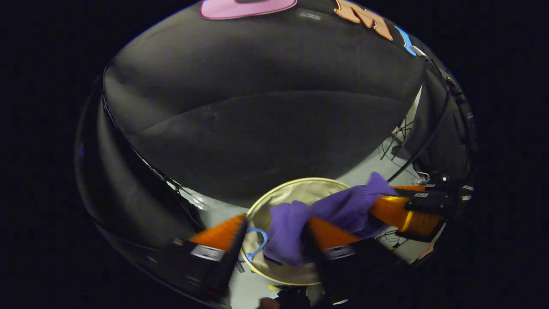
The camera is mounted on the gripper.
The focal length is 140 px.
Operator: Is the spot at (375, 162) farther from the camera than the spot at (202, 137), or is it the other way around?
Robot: The spot at (375, 162) is more distant.
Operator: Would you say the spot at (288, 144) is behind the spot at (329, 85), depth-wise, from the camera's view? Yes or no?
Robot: yes
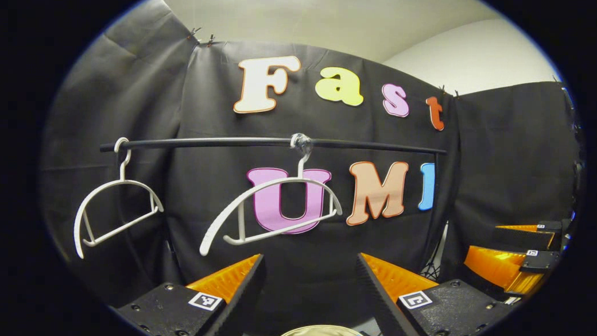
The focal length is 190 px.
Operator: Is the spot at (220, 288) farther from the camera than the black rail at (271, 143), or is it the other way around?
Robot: The black rail at (271, 143) is more distant.
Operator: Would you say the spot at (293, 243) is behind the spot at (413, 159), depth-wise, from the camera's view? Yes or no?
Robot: no
